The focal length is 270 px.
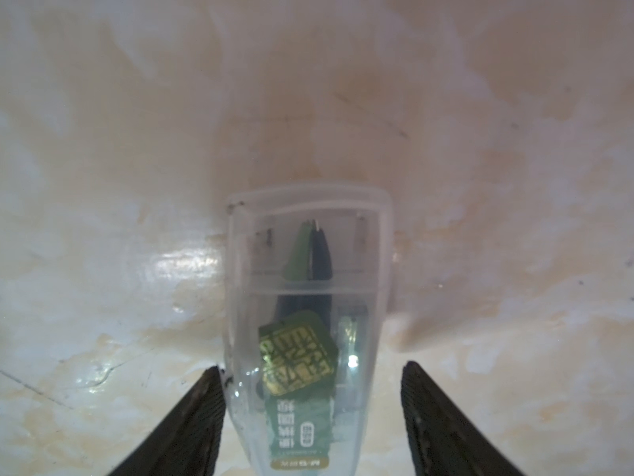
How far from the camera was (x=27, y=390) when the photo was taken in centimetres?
10.3

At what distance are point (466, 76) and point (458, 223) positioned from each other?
0.120ft

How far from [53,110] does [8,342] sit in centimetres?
8.2

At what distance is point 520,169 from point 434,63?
37 mm

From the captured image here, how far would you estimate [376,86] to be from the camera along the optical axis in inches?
2.48

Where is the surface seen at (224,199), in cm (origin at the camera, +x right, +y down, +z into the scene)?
(-2.6, -1.0, 7.3)

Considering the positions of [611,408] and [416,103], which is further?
[611,408]

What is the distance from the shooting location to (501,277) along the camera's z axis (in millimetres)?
90

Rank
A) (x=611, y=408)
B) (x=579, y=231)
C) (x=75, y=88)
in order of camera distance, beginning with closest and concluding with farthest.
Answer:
(x=75, y=88), (x=579, y=231), (x=611, y=408)

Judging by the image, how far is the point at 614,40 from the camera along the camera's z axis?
6.2cm

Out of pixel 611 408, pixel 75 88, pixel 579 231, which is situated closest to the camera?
pixel 75 88

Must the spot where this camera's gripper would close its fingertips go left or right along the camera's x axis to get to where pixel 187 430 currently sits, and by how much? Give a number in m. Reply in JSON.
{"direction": "left", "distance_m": 0.033}

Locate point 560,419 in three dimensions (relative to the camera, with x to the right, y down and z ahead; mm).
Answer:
(114, 79, 129)

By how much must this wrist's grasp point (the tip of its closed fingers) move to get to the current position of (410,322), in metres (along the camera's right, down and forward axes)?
(0.034, -0.020, 0.000)

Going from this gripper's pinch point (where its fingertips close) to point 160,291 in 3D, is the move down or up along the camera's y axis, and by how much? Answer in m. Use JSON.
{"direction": "up", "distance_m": 0.032}

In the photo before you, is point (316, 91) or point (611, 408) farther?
point (611, 408)

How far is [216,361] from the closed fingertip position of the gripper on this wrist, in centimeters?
3.7

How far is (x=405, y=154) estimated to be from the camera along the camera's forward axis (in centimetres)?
7.1

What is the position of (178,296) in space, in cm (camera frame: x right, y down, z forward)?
(-4.5, 1.8, 8.7)

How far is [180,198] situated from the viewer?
2.85 inches

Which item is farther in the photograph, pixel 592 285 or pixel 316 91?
pixel 592 285

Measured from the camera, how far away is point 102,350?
0.096 m

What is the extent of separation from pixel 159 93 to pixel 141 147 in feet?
0.045

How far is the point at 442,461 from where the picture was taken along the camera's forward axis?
0.242 ft

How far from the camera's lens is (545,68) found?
0.063 metres

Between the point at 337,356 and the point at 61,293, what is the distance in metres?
0.089

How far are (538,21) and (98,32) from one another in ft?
0.319
